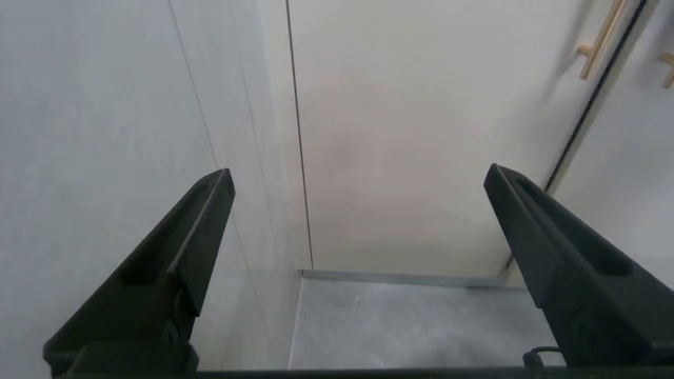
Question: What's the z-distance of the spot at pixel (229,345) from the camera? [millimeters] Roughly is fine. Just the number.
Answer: 409

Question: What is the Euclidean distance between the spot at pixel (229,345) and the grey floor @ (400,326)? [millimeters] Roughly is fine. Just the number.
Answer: 498

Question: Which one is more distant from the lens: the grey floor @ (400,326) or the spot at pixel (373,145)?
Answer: grey floor @ (400,326)

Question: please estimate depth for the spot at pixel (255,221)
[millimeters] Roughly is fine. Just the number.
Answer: 475

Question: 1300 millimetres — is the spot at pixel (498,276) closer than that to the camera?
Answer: yes

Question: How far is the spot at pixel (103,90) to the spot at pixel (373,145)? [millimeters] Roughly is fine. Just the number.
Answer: 408

